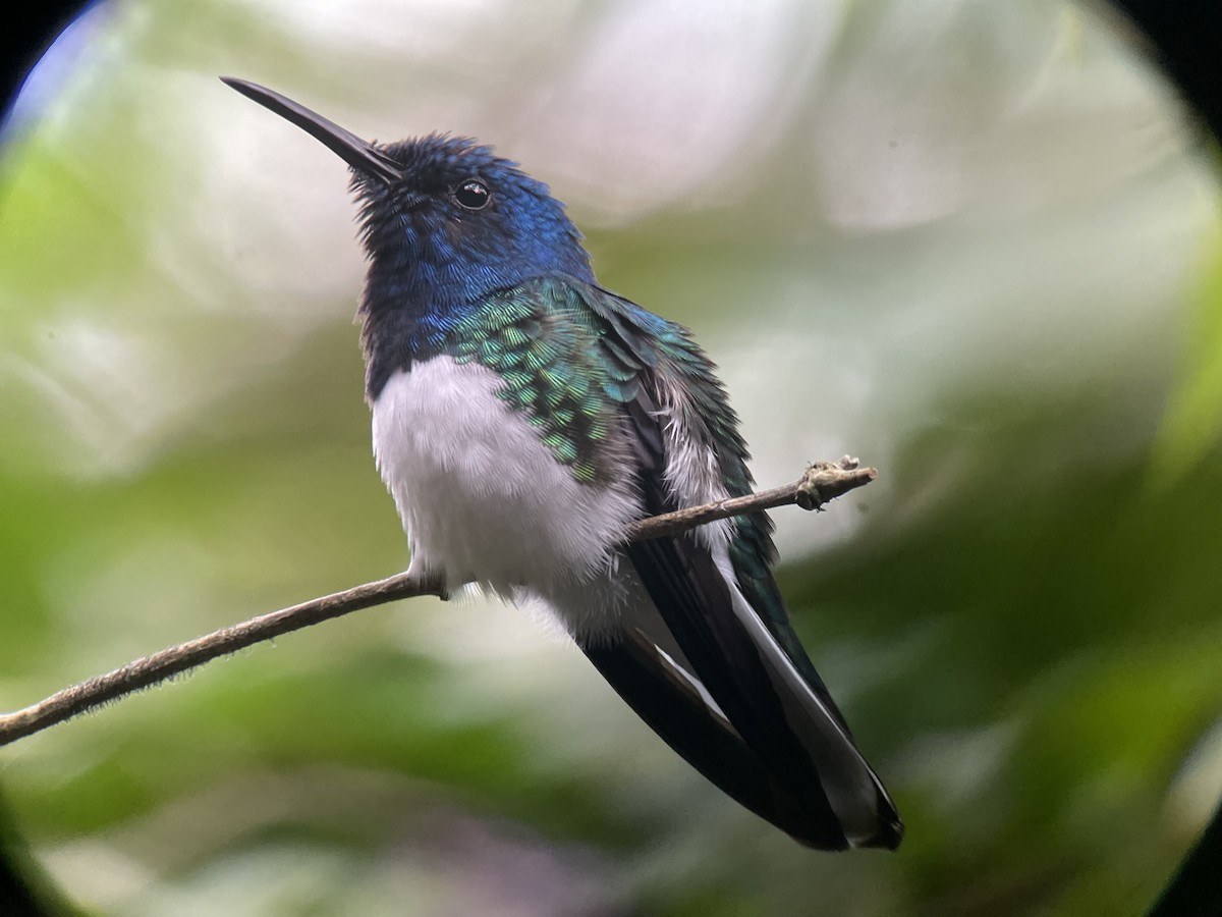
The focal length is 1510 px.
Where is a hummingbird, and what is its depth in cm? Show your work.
Pixel: (575, 469)
Edges: (227, 77), (844, 848)
Size in the image = √((844 − 227)² + (848 − 77)²) = 987 px
Real size ≈ 10.0 cm
Distance = focal length × real size ÷ size in the image = 1510 × 10.0 ÷ 987 = 15.3 cm
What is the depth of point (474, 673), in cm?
15.8
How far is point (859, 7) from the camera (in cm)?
16.0
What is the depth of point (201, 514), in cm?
16.1
